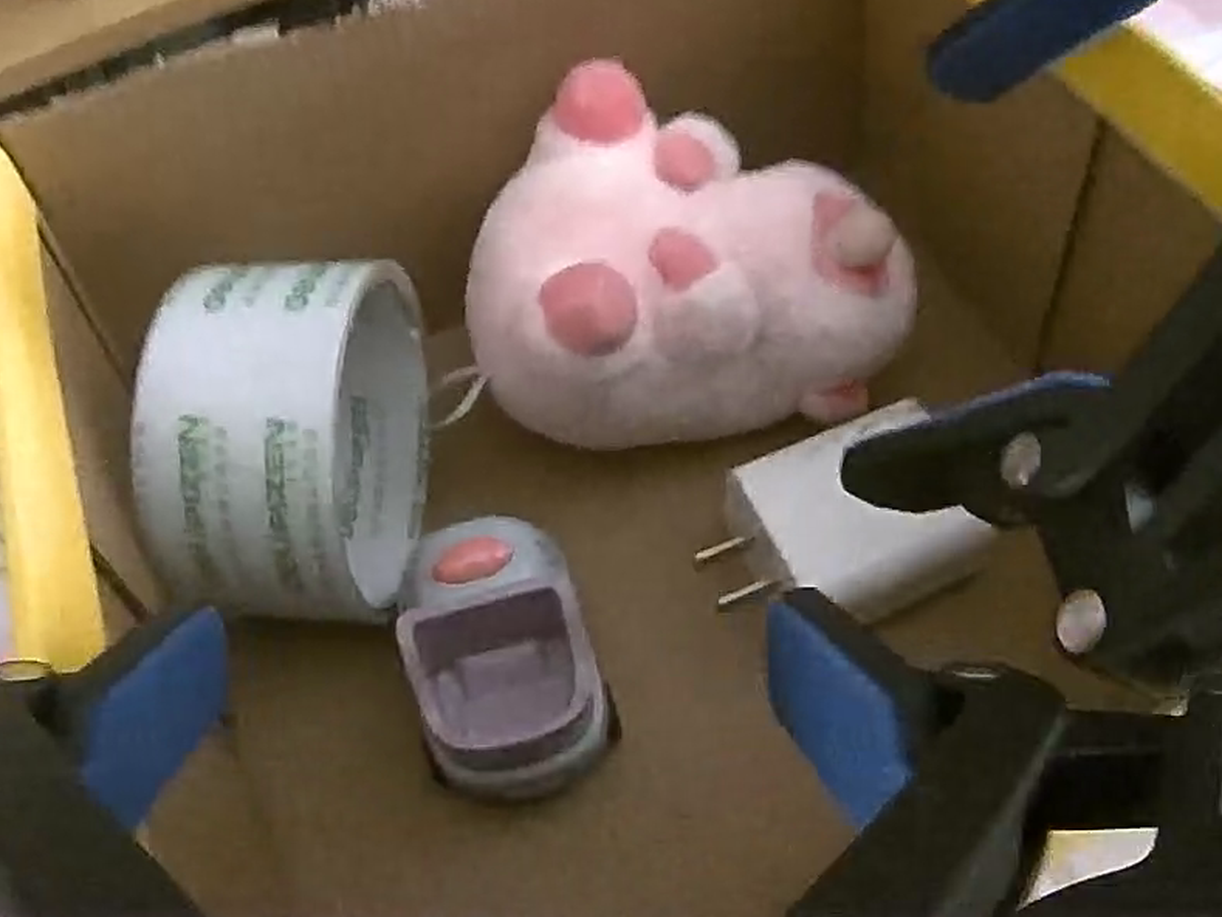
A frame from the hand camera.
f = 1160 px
Suppose another picture is butted against this photo's right edge. Is the white tape roll nearer that shared border than the opposite edge?
A: yes B: no
Answer: B: no
If a divider were set up midway between the grey toy car and the white tape roll, which compartment would the white tape roll end up in, from the camera's view: right or left?
A: right B: left
Answer: B: left
Pushing the brown cardboard box at (420, 103) from its right side in the image, would it travel toward the edge or the middle of the photo?
A: the edge B: the middle
Answer: A: the edge
If the image is covered over from the bottom upward, is the white tape roll hidden before the grey toy car?
A: no B: yes
Answer: A: no
